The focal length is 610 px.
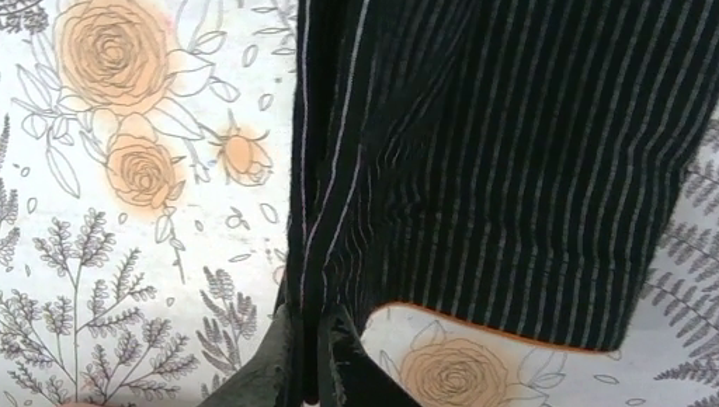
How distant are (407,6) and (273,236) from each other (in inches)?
4.45

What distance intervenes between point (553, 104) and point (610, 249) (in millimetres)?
46

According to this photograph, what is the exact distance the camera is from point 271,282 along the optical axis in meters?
0.227

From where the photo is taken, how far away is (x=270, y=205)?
0.217m

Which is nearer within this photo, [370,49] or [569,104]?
[370,49]

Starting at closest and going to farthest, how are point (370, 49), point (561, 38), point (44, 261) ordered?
point (370, 49) < point (561, 38) < point (44, 261)

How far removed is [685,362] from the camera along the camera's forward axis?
22.4 centimetres

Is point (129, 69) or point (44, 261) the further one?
point (44, 261)

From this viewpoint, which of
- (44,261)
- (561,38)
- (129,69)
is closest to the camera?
(561,38)

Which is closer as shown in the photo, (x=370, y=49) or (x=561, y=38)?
(x=370, y=49)

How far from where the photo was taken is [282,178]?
213 millimetres

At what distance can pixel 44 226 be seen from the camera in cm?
22.7

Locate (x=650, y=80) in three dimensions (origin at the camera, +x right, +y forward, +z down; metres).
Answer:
(0.082, 0.180, -0.034)

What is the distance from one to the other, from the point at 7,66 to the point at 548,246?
191 mm

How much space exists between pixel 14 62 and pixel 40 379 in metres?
0.136

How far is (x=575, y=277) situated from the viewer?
0.183m

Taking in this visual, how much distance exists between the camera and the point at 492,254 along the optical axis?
18.3cm

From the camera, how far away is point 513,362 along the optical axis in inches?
9.05

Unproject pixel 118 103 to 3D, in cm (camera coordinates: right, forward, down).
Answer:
(-8.4, 20.9, -3.5)

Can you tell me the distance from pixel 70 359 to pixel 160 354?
0.042 metres

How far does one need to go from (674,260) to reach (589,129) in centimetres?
6.4

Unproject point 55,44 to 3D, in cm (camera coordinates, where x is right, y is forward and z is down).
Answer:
(-10.4, 20.3, -5.4)

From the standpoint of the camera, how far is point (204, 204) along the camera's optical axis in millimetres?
219
